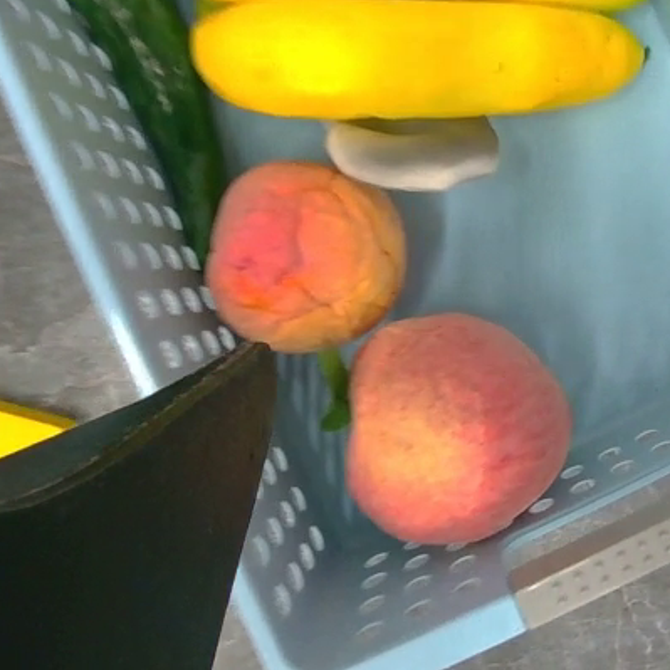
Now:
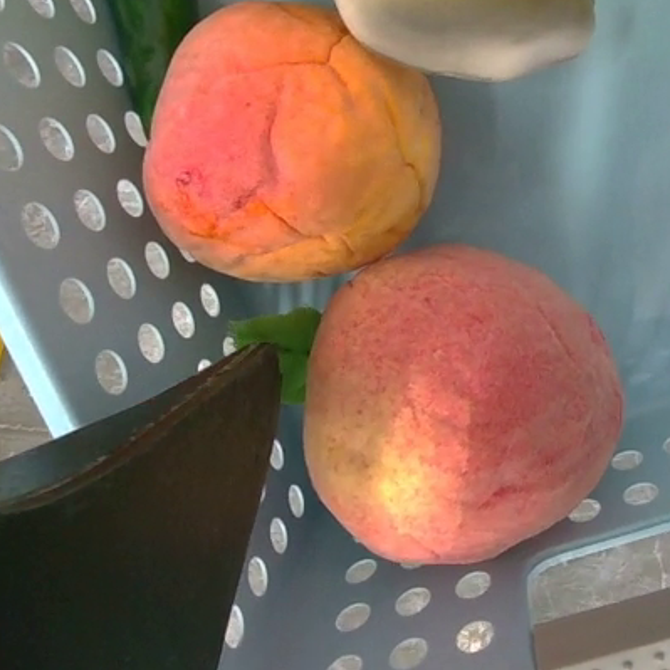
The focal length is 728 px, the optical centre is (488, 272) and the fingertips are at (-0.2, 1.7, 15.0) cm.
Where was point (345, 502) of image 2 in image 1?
[393, 481]
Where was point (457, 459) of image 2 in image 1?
[477, 433]
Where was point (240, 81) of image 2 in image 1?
[274, 202]
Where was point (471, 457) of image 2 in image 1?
[486, 431]
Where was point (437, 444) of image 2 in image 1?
[462, 423]
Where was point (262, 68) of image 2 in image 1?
[288, 194]
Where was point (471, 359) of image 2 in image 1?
[477, 367]
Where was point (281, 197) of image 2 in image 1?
[305, 274]
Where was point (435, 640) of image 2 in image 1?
[438, 597]
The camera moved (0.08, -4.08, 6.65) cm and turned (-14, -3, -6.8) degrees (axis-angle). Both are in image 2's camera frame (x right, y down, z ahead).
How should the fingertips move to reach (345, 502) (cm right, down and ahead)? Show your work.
Match in image 1: (393, 481)
Lens distortion: small
Without the rotation = (393, 481) rotated by (14, 3, 6.8) degrees = (422, 288)
Parallax in y = 288 - 502 = -214 px
Pixels from centre = 288 - 272 = 16 px
Depth = (focal length * move down - pixels from centre * move ahead) / parallax = (728 * (-4.08) - 16 * 6.65) / (-214) = (-2970.24 - 106.4) / (-214) = -3076.64 / (-214) = 14.4 cm
Right of the camera = (x - centre x) * depth / focal length = (345 - 488) * 14.4 / 728 = -2.8 cm
Down from the camera = (y - centre y) * depth / focal length = (502 - 272) * 14.4 / 728 = 4.5 cm
Offset = (right, down, depth) - fingertips = (-2.8, 4.5, 14.4) - (-0.2, 1.7, 15.0) = (-2.6, 2.8, -0.6) cm
Between the fingers? maybe
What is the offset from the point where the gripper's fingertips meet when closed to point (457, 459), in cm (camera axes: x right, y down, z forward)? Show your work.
Match in image 1: (477, 433)
Lens distortion: small
Without the rotation = (477, 433) rotated by (14, 3, 6.8) degrees = (507, 253)
Parallax in y = 253 - 459 = -206 px
Pixels from centre = 253 - 272 = -19 px
Depth = (focal length * move down - pixels from centre * move ahead) / parallax = (728 * (-4.08) - (-19) * 6.65) / (-206) = (-2970.24 - (-126.35)) / (-206) = -2843.89 / (-206) = 13.8 cm
Right of the camera = (x - centre x) * depth / focal length = (457 - 488) * 13.8 / 728 = -0.6 cm
Down from the camera = (y - centre y) * depth / focal length = (459 - 272) * 13.8 / 728 = 3.5 cm
Offset = (right, down, depth) - fingertips = (-0.6, 3.5, 13.8) - (-0.2, 1.7, 15.0) = (-0.4, 1.8, -1.2) cm
Between the fingers? yes
